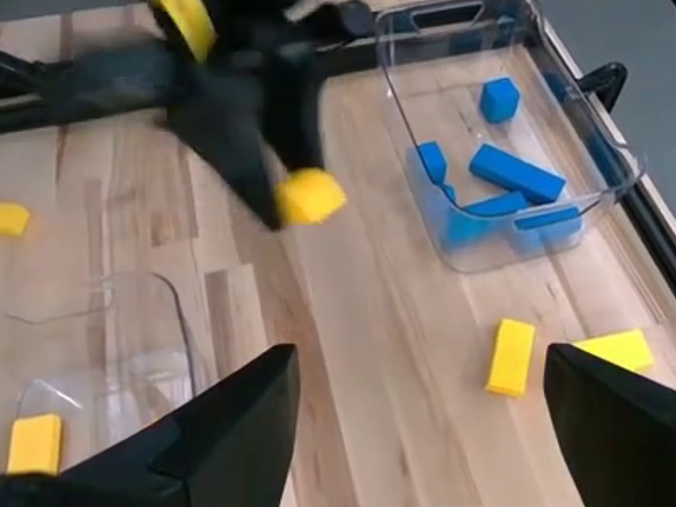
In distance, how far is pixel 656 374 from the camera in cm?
43.0

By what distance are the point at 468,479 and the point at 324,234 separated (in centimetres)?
24.9

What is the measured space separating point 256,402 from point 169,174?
20.33 inches

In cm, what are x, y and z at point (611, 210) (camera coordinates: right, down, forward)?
(27.0, -4.2, 51.7)

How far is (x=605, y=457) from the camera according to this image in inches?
3.14

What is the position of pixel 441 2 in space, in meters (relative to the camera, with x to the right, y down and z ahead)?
(0.104, -0.251, 0.543)

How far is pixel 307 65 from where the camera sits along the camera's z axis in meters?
0.30

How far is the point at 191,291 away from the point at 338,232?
0.470ft

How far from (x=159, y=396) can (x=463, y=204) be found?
1.062ft

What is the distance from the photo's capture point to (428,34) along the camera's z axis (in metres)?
0.59

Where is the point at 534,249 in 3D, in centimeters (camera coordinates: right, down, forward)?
(18.4, -0.4, 49.5)

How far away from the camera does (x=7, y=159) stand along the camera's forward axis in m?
0.58

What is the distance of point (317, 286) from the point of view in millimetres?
488

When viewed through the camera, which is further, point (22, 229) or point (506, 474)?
point (22, 229)

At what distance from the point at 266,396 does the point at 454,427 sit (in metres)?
0.37

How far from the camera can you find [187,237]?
520mm

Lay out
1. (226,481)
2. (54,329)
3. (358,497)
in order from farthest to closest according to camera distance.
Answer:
1. (54,329)
2. (358,497)
3. (226,481)

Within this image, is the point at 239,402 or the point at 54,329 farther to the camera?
the point at 54,329

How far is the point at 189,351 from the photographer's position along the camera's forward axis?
46.1cm

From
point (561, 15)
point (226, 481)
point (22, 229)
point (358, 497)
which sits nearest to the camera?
point (226, 481)

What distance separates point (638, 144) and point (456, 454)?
1.61 meters

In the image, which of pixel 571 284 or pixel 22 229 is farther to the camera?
pixel 22 229

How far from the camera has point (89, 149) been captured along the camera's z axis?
0.58m
